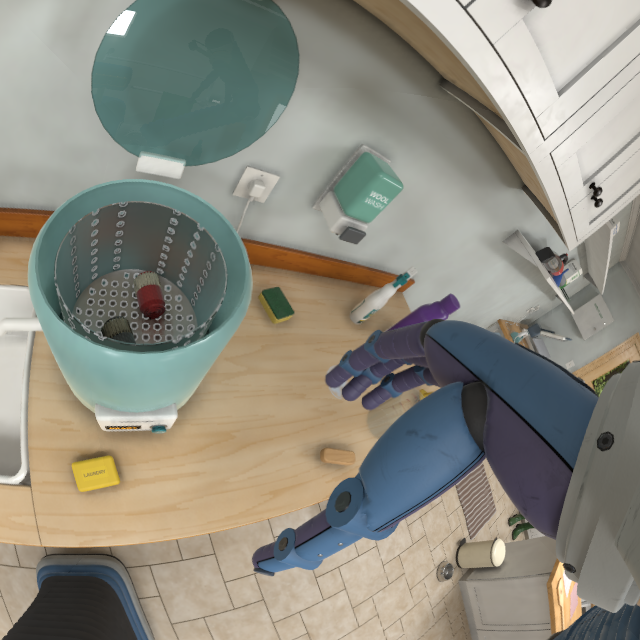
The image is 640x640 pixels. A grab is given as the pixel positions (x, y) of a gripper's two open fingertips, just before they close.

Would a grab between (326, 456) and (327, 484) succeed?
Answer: No

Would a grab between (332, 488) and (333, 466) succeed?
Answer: No

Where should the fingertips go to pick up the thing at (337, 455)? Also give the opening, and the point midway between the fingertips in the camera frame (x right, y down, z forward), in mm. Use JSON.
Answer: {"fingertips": [[333, 445], [335, 471]], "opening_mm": 66, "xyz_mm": [36, 340, 670]}

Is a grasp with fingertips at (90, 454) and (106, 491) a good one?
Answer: Yes

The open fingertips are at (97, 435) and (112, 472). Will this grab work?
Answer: No

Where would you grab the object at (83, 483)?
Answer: [[91, 453], [103, 494]]

